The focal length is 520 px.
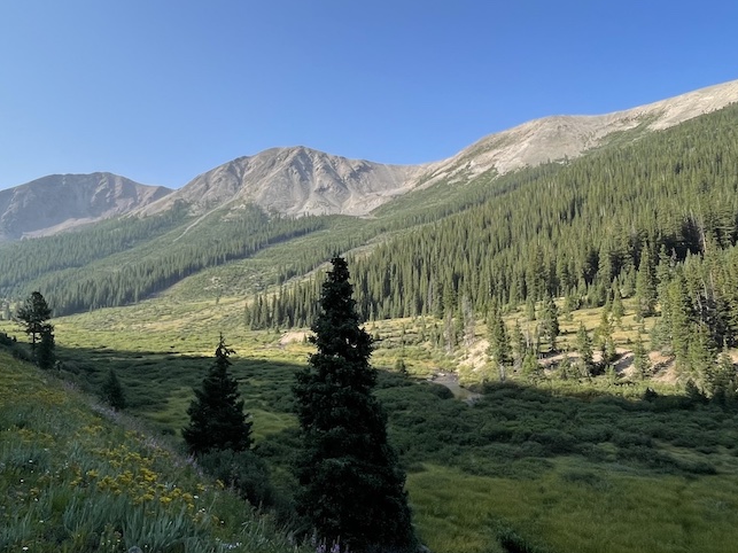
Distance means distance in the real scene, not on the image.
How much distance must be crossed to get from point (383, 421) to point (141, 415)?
32322mm

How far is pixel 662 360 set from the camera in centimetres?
7454

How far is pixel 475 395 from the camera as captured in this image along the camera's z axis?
65.6m

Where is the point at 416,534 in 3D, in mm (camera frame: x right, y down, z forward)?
(1670, 10421, 22825)

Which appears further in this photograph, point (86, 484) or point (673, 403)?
point (673, 403)

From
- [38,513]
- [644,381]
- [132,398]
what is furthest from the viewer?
[644,381]

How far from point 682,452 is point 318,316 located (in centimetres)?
3551

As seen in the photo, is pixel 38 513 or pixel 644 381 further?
pixel 644 381

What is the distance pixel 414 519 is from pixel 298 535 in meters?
14.4

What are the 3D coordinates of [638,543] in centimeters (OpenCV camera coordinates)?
(1205, 1205, 2663)

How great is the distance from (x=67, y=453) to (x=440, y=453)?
34622 millimetres

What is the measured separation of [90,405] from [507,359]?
66.7 metres

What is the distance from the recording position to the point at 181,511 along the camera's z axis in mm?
6610

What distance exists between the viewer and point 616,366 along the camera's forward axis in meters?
75.3

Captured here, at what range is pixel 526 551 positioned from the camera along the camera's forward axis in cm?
2624

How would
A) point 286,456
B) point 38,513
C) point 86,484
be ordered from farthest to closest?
point 286,456
point 86,484
point 38,513

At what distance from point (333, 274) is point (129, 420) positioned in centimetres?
980

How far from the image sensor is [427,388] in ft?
219

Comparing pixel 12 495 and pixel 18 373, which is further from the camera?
pixel 18 373

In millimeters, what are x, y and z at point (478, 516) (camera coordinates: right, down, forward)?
(5315, 12274, 29101)

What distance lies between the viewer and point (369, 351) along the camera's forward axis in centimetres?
1964

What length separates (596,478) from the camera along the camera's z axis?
114 feet

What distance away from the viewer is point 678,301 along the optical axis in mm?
79317
